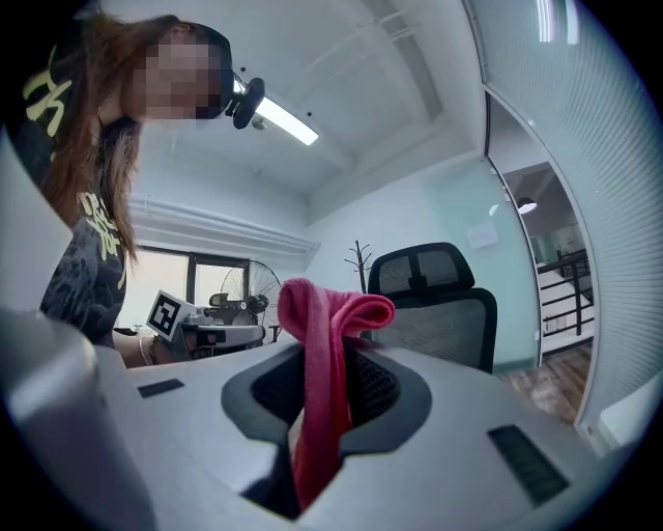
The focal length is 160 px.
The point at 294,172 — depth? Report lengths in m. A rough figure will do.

about 2.63 metres

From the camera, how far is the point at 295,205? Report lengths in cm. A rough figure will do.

about 305 centimetres

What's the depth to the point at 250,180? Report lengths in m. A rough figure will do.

about 2.35 metres

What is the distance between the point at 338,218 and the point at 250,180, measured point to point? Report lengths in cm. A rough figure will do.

about 169 centimetres

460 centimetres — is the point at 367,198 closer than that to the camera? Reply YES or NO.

YES

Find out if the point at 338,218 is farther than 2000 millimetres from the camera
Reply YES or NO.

YES

